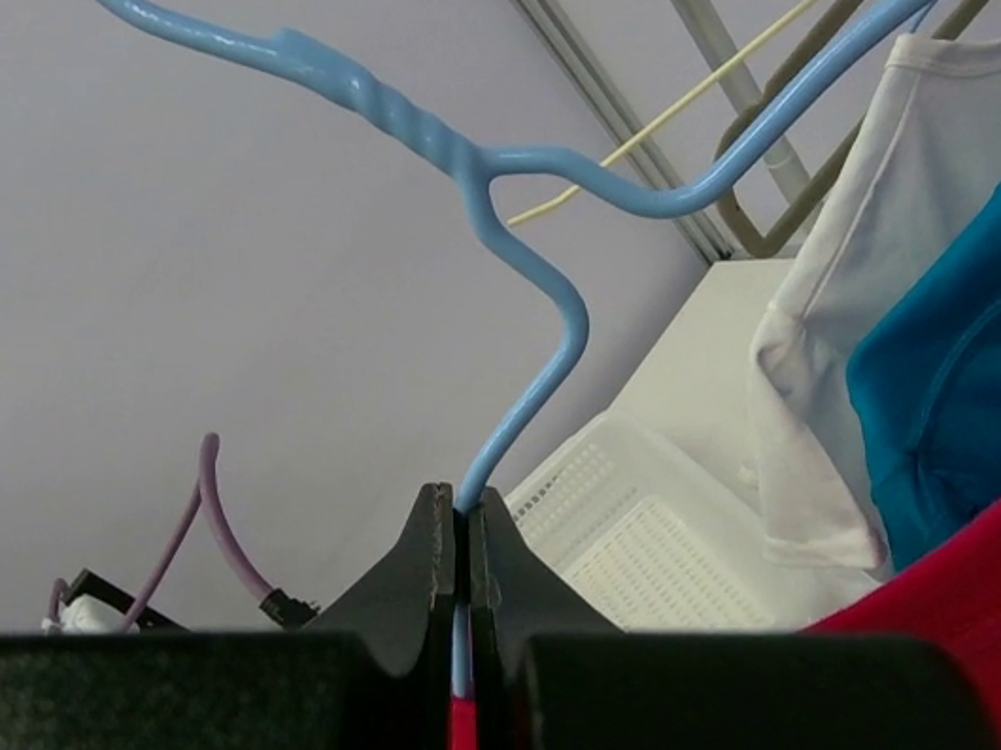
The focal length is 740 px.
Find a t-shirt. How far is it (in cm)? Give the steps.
Position in the image: (958, 110)
Edge pixels: (774, 559), (982, 44)
Apparent span = sqrt((982 - 774)^2 + (559 - 44)^2) = 555 px
True span: about 25.9 cm
Depth = focal length * true span / apparent span = 740 * 25.9 / 555 = 34.5 cm
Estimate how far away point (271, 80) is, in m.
0.770
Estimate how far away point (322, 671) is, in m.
0.033
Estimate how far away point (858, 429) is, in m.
0.364
